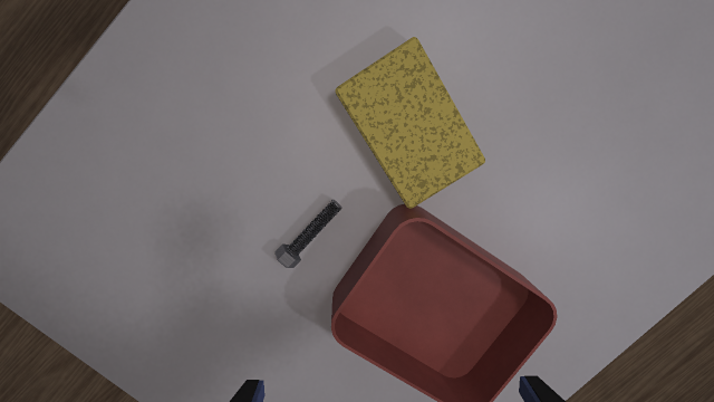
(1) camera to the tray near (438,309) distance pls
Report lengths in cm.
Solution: It's roughly 37cm from the lens.
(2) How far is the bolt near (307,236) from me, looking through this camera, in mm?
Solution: 342mm.
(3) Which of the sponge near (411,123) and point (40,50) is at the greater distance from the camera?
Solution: It would be point (40,50).
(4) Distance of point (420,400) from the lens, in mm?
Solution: Close to 397mm.
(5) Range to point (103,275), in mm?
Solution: The camera is 357mm from point (103,275).
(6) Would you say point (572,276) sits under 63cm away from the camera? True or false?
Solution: True.
